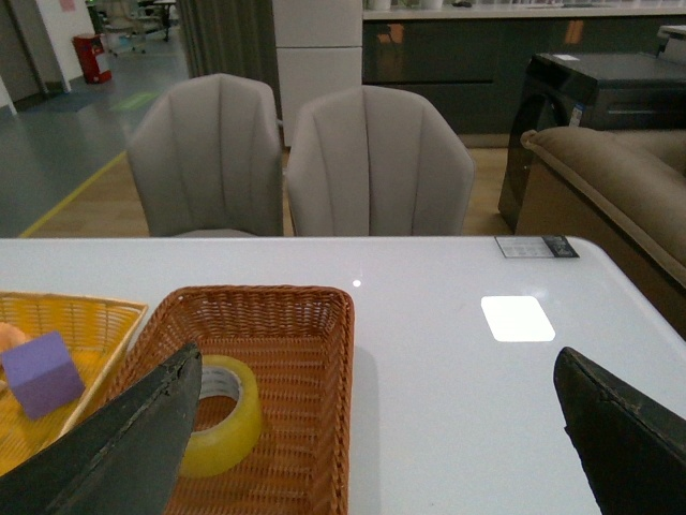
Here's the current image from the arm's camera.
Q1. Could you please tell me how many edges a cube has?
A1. Twelve edges.

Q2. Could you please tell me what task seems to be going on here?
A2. The gripper seems to be handling or sorting items in the baskets on a table.

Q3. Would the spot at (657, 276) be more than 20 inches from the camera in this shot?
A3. yep

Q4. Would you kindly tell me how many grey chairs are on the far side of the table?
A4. There are two grey chairs on the far side of the table.

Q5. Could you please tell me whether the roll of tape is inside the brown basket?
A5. Yes, it is.

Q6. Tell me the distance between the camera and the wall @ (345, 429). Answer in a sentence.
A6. I'd say 14.9 inches.

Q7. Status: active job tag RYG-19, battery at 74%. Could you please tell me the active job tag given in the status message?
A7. The active job tag is RYG-19.

